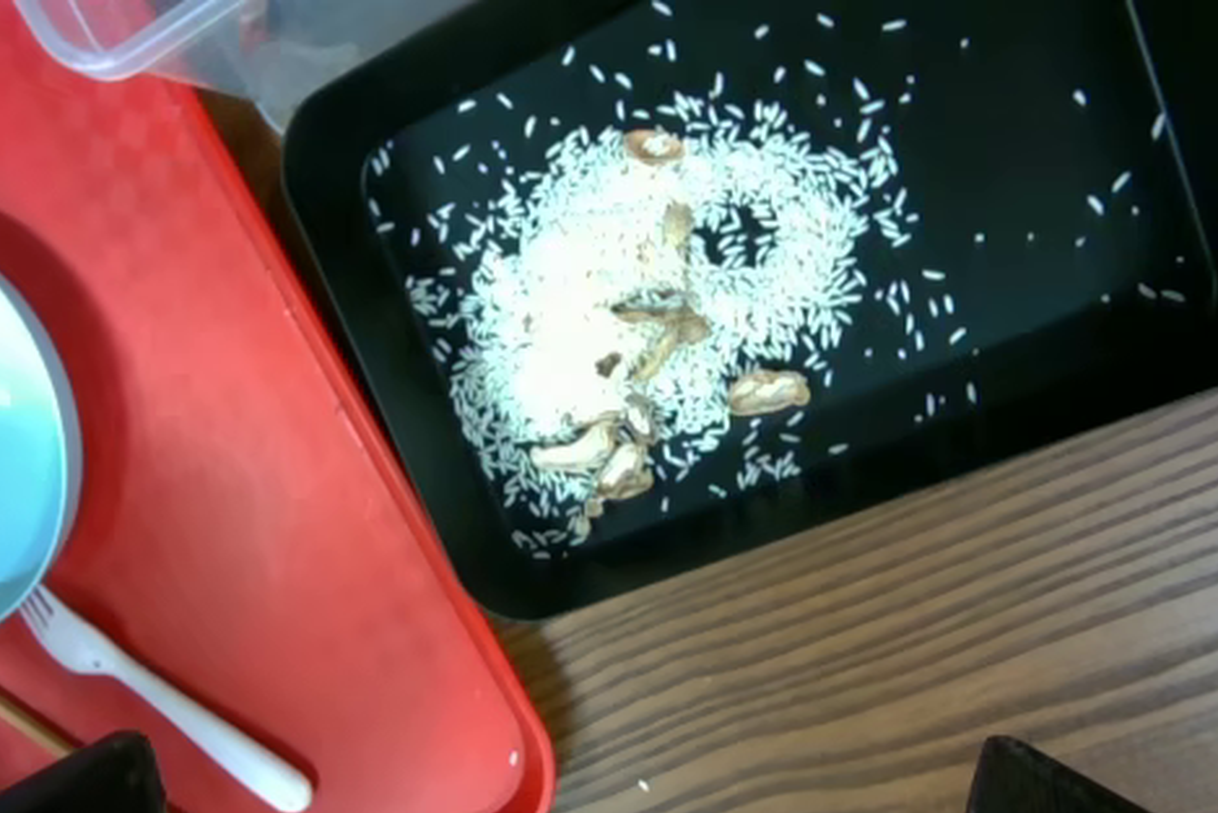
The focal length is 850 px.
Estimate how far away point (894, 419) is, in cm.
28.7
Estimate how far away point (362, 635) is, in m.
0.34
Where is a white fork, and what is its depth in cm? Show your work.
Location: (84, 650)
Edge pixels: (24, 606), (304, 807)
Size in the image = √((304 - 24)² + (807 - 606)²) = 345 px
True size ≈ 15.2 cm
Distance = focal length × true size / size in the image = 850 × 15.2 / 345 = 37.4 cm
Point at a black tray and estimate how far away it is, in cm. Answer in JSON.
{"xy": [1076, 359], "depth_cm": 27.3}
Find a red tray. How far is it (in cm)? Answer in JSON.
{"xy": [255, 570], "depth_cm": 34.7}
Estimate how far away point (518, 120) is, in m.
0.29
